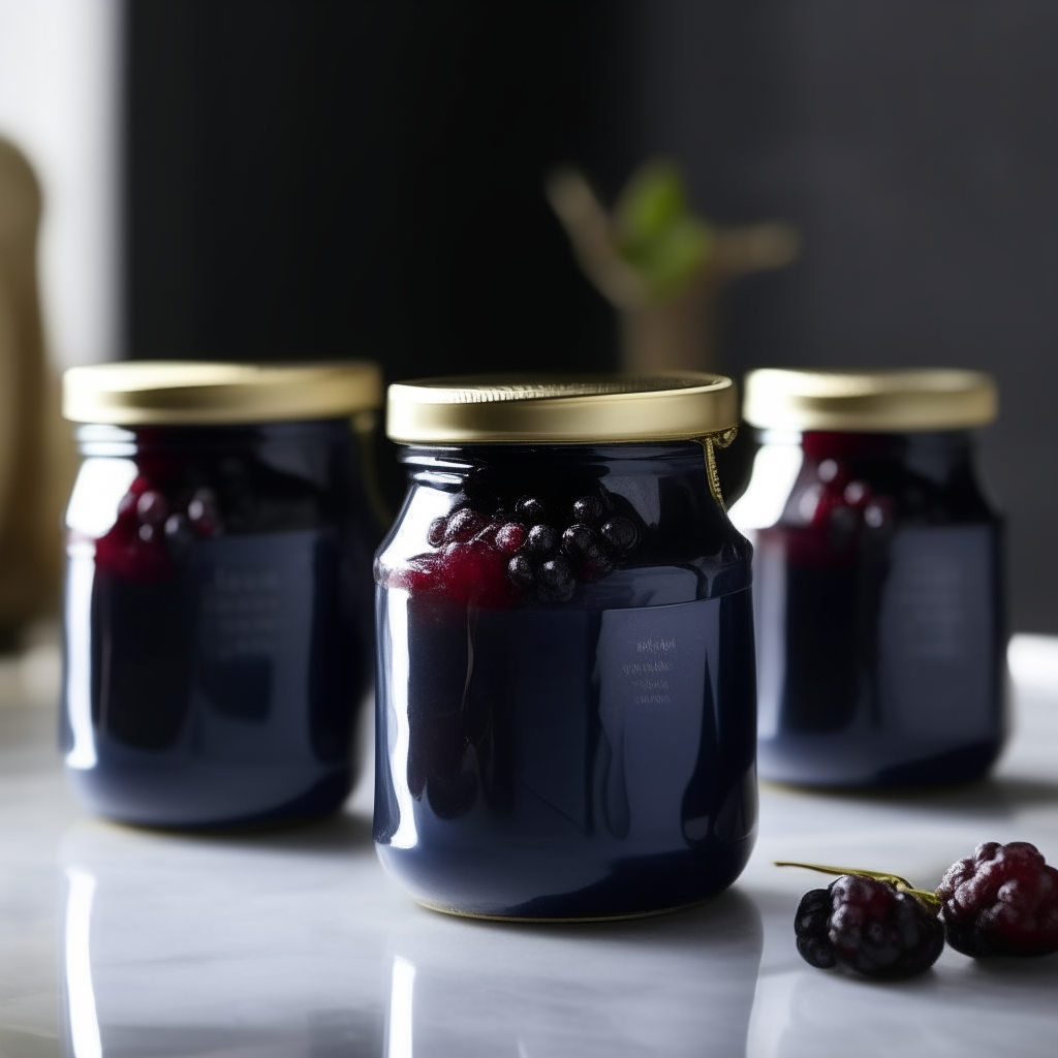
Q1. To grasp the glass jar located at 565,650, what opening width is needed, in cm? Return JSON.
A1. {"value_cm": 7.2}

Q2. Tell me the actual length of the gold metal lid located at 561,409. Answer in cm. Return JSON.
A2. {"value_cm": 6.7}

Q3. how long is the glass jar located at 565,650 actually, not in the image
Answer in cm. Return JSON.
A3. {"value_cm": 10.3}

